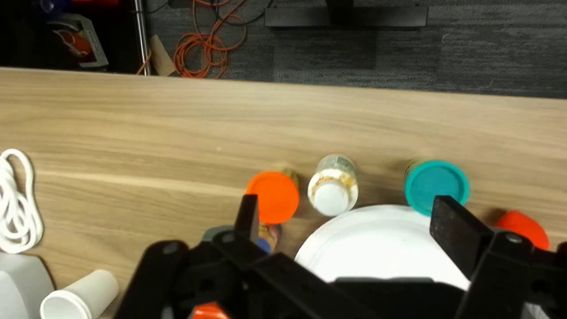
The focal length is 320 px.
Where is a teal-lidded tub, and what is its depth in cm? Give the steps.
Position in the image: (436, 185)
Endpoints: (405, 196), (465, 175)
Size in the image = √((465 - 405)² + (196 - 175)²) = 64 px
True size ≈ 5.1 cm
Depth = focal length × true size / size in the image = 320 × 5.1 / 64 = 25.5 cm
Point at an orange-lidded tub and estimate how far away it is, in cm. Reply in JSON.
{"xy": [273, 197], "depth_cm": 30.8}
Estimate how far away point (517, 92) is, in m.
1.237
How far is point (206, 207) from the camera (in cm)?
38.2
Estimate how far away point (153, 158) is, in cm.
38.2
